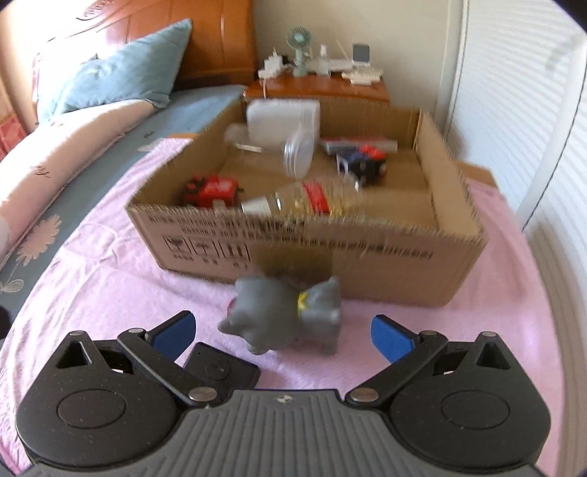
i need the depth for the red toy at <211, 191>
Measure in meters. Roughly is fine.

It's roughly 0.22 m from the lens.

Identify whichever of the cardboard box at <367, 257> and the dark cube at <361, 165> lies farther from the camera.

It would be the dark cube.

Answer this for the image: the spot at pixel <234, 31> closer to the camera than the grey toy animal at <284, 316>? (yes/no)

no

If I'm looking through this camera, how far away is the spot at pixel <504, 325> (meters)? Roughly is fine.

It's 0.17 m away.

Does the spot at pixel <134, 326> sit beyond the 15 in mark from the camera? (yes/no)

no

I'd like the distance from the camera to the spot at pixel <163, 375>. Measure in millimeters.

Depth: 61 mm.

